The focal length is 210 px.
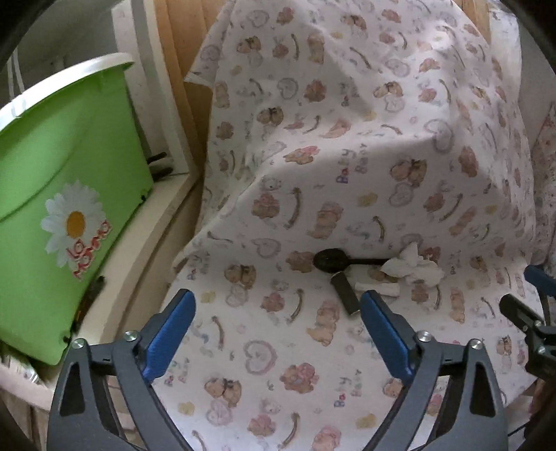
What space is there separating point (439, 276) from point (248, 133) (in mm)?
322

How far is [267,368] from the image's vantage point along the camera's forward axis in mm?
172

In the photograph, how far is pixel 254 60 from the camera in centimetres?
23.6

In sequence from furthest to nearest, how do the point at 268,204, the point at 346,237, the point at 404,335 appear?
the point at 346,237 → the point at 268,204 → the point at 404,335

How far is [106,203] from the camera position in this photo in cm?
24.4

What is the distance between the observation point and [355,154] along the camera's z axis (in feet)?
0.511

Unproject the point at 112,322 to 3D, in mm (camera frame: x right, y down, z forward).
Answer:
(-214, 118, 198)

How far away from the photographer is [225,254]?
24.5 cm

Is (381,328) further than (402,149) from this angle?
No

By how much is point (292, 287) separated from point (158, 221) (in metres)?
0.235

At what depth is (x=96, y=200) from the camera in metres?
0.221

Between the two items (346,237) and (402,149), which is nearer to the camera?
(402,149)

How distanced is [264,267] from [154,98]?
0.340 m

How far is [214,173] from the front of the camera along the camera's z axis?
1.186 ft

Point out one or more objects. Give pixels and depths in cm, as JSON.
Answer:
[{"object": "cloth", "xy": [365, 156], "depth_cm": 15.3}]

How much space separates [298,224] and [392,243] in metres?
0.113

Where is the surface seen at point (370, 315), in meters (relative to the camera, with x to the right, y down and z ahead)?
(0.046, 0.041, 0.091)

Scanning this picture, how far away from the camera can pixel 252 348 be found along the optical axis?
0.612 feet
